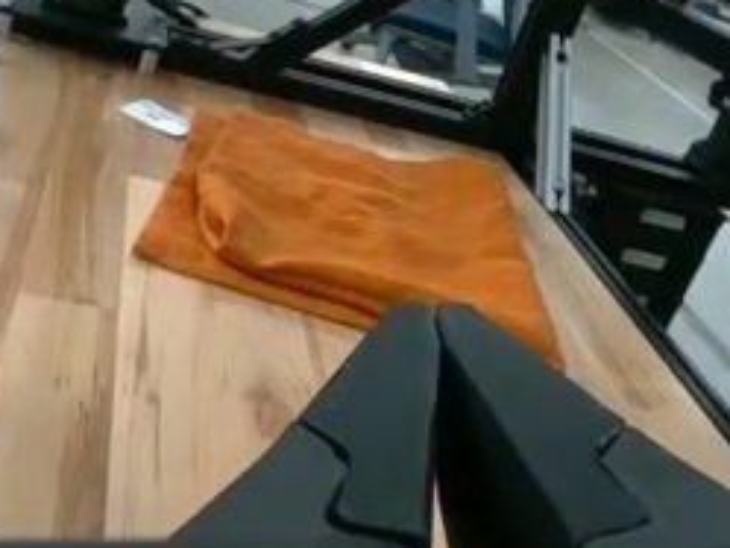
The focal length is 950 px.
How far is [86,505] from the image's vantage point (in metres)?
0.321

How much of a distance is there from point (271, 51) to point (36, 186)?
305mm

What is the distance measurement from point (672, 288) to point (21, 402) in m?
0.723

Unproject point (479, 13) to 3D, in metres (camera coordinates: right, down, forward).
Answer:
(0.333, -0.762, 2.714)

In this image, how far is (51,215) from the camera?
47.4 centimetres

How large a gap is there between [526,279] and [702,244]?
1.348 ft

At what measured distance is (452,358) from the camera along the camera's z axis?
0.297 feet

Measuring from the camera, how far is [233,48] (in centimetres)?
74.2

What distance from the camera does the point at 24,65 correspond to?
63.4 centimetres

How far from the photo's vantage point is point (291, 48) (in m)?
0.755

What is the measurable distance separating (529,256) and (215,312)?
26.2 centimetres

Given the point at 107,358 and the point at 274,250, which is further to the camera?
the point at 274,250

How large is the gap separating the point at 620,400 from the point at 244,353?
0.205m

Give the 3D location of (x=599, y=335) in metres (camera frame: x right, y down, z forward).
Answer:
(0.138, 0.035, 0.565)

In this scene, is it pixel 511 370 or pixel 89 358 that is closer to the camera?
pixel 511 370

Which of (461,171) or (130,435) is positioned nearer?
(130,435)

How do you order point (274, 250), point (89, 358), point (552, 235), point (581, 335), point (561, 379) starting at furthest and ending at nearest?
point (552, 235) → point (581, 335) → point (274, 250) → point (89, 358) → point (561, 379)

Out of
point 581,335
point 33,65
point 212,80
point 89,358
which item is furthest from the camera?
point 212,80

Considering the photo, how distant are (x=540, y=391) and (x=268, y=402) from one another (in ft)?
1.068

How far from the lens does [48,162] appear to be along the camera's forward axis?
52.5 centimetres

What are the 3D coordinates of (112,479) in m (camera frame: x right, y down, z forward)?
(-0.087, 0.070, 0.335)

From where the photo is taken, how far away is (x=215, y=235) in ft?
1.624

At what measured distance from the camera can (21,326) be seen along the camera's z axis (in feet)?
1.281
